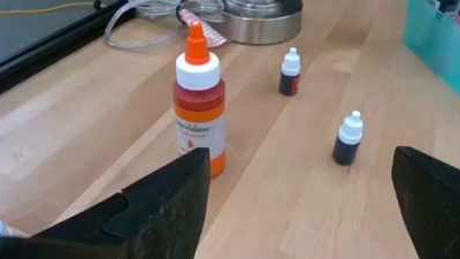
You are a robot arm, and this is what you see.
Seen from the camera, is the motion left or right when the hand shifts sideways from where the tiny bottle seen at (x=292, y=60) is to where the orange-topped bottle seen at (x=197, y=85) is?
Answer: left
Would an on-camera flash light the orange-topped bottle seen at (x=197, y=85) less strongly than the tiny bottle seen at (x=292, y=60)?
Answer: no
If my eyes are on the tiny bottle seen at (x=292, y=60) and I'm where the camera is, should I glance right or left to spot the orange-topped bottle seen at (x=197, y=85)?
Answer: left
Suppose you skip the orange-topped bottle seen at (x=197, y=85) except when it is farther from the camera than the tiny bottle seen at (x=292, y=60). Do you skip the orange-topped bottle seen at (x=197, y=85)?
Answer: yes
